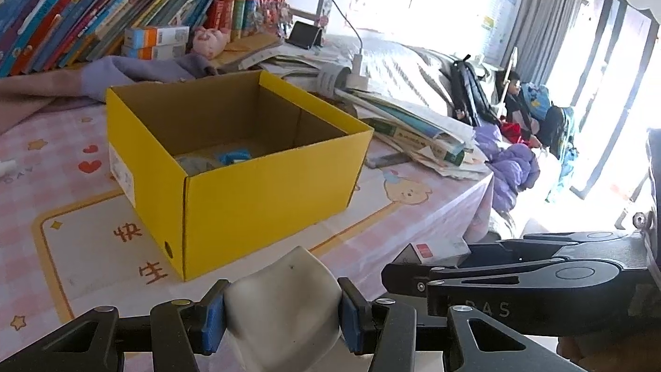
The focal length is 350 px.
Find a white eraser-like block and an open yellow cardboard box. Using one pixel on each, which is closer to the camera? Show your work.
White eraser-like block: pixel (285, 315), depth ≈ 12.0 cm
Open yellow cardboard box: pixel (266, 188), depth ≈ 31.9 cm
Comparison: 12.0 < 31.9
Closer to the camera: white eraser-like block
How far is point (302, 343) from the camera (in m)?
0.114
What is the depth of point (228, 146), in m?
0.538
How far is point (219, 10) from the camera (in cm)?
80.1
